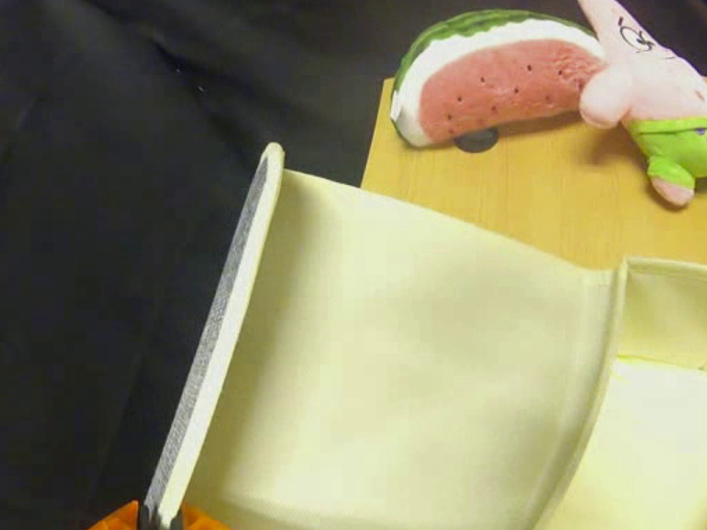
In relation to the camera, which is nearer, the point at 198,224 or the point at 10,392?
the point at 10,392

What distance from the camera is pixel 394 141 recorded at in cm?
59.6

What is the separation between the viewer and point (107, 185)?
0.60m

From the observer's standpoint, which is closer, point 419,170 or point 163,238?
point 419,170

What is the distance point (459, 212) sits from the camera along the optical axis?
1.616 ft

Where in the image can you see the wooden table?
(546,198)

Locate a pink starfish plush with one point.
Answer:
(657,93)

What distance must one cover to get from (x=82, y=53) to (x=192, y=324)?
55.5 cm

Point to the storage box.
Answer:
(657, 504)

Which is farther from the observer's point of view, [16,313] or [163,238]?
[163,238]

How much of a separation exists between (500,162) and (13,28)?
709 millimetres

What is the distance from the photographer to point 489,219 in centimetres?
47.0

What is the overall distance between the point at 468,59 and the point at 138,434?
73.5 cm

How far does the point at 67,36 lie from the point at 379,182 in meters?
0.55

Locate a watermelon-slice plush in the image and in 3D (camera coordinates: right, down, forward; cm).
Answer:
[490, 79], at (16.3, -21.4, 42.6)

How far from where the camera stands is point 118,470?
1.860 feet

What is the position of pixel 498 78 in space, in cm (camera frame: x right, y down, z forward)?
(17.2, -21.5, 42.1)

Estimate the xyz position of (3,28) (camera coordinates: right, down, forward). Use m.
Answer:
(-0.461, -0.458, 0.465)

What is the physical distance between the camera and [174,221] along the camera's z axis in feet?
2.27

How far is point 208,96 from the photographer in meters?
0.79

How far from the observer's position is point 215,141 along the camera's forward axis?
0.78 m
